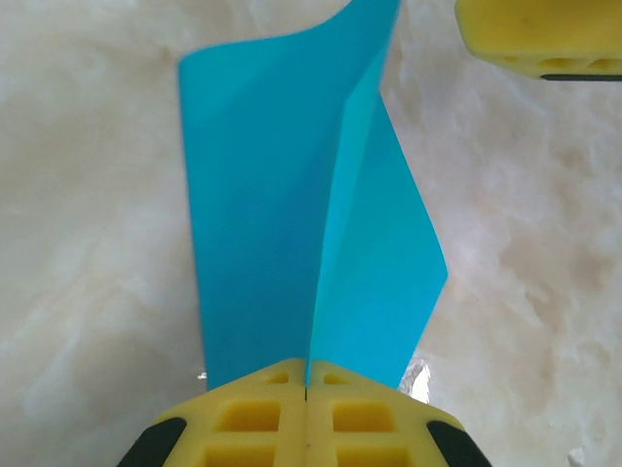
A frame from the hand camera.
how far between the surface at column 470, row 63 and the surface at column 531, row 331
[centimeters]
15.3
How much distance lies between the surface at column 343, row 227 and the surface at column 202, row 167, point to point? [centimeters]
5.5
What's the camera's distance to the surface at column 387, row 244? [centimeters]
14.8
